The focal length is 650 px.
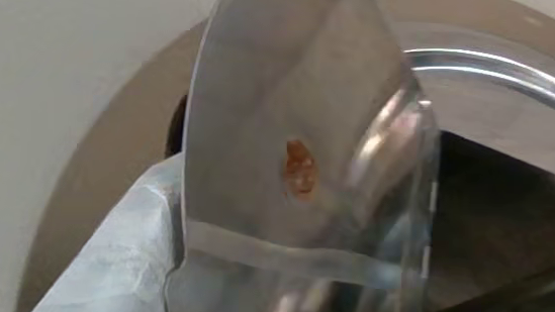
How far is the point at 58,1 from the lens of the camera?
0.734 feet

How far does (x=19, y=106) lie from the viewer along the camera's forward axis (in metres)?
0.20

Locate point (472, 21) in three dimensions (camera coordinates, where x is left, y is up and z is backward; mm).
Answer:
(-81, 57, -266)

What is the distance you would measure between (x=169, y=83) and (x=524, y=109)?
138mm

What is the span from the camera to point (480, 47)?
0.836 feet

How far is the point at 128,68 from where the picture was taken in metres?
0.22

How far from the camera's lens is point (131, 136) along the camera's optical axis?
0.680ft

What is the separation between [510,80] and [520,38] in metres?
0.03

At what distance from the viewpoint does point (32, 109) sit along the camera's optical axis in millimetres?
205

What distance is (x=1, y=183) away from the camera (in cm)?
19.3

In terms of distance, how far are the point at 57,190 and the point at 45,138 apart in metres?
0.02

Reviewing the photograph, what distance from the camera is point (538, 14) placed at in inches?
11.05

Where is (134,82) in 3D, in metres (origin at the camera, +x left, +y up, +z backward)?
(0.042, 0.022, -0.216)

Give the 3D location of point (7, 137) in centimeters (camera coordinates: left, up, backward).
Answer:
(7.2, 0.4, -19.9)

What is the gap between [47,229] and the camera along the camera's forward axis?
0.19m
